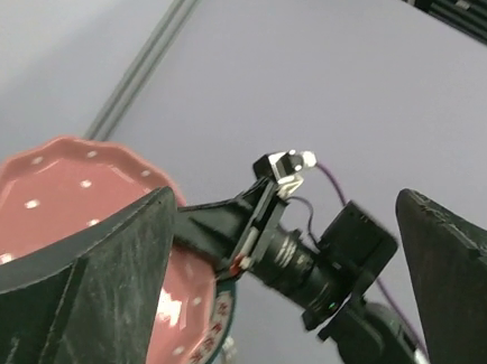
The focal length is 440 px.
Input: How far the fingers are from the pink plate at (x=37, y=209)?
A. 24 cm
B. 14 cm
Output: A
